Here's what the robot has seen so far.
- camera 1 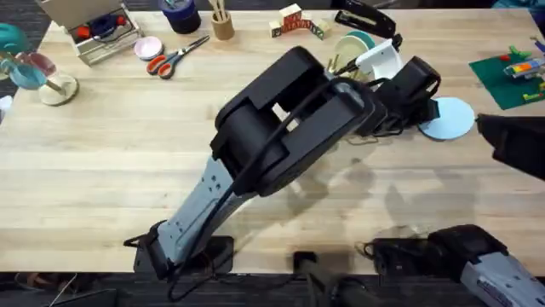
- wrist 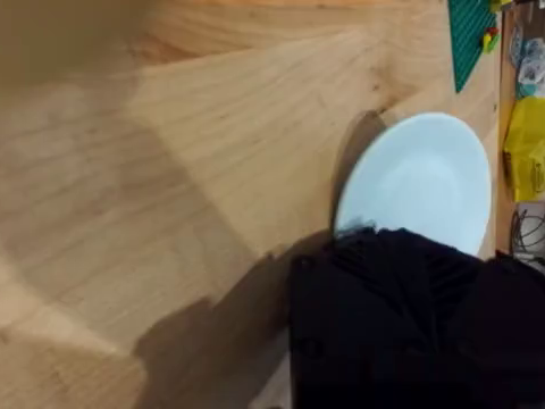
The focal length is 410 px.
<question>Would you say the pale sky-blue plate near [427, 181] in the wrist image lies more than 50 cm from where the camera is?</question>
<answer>no</answer>
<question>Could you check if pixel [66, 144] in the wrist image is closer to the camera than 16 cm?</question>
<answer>yes</answer>
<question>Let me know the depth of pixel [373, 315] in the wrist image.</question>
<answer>around 13.5 cm</answer>
